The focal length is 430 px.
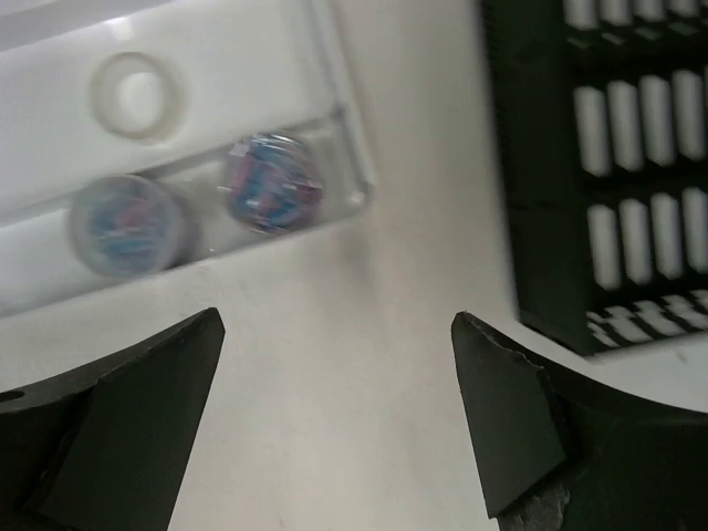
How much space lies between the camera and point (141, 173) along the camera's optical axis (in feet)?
0.905

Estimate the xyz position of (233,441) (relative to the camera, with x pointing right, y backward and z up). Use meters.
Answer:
(-0.086, -0.309, -0.122)

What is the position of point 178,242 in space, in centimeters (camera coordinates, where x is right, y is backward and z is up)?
(-9.8, -24.1, 1.6)

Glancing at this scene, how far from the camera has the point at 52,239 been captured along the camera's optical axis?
0.920ft

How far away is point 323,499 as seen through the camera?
12.54 inches

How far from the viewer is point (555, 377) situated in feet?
0.289

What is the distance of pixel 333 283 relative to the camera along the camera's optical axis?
0.972 ft

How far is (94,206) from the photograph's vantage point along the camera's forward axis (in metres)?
0.238

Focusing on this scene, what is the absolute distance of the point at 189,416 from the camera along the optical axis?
12.2cm

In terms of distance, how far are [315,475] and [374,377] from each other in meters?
0.085

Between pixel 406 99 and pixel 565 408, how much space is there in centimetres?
24.9

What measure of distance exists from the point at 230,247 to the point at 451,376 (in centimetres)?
17.9

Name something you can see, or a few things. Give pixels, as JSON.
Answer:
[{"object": "clear tape ring", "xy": [137, 93]}]

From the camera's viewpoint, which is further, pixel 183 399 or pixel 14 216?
pixel 14 216

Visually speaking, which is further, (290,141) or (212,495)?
(212,495)

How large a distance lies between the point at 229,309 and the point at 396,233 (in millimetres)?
124

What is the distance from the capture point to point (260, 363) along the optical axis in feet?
0.990

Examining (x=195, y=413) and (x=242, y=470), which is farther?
(x=242, y=470)
